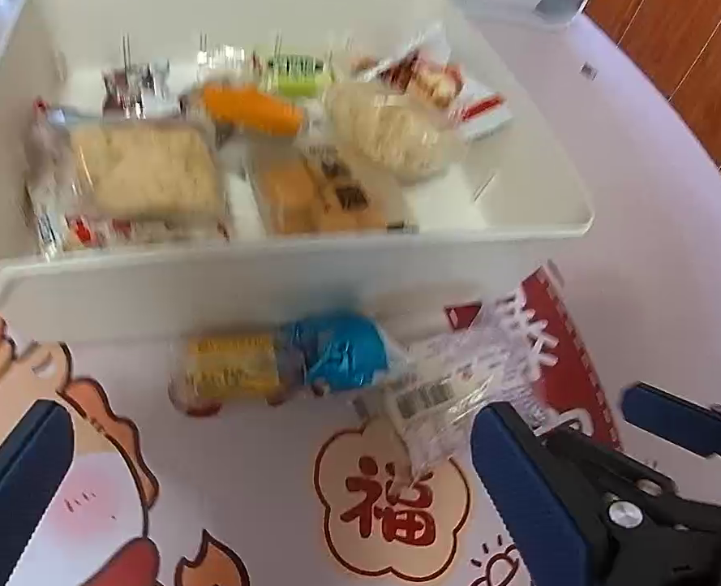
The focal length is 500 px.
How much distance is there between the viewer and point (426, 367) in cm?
23.8

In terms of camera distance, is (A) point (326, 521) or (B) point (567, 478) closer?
(B) point (567, 478)

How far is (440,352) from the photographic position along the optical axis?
0.241m

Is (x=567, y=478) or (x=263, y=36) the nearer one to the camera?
(x=567, y=478)

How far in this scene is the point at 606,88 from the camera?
0.540 m

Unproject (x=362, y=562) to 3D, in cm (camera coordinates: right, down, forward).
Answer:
(0.6, 12.9, 21.6)

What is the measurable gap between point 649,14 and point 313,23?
196.5 cm

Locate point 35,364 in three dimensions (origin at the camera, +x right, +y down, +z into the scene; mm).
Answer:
(-163, 39, 213)

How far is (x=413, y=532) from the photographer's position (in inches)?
9.04

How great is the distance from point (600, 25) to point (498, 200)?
2.087 metres

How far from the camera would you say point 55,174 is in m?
0.226

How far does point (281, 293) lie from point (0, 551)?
16.7 cm

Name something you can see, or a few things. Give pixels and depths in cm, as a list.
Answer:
- barcode (440, 400): 22.9 cm
- white bin (189, 286): 19.4 cm

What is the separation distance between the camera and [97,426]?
0.210 metres

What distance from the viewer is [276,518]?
21.5 cm

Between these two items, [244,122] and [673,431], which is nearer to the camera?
[673,431]

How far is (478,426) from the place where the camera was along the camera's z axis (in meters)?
0.115

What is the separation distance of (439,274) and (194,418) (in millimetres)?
139
